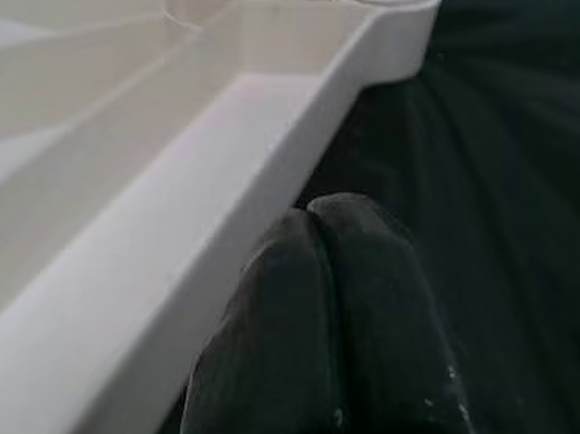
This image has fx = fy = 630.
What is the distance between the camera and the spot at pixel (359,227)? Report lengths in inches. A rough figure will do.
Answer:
3
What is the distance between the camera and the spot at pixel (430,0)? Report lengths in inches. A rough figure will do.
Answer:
10
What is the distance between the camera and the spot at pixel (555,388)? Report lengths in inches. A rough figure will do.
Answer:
6
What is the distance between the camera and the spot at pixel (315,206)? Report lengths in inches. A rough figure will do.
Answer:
4
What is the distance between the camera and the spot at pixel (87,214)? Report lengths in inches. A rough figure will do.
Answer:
7
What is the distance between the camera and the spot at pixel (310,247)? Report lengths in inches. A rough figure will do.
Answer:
3
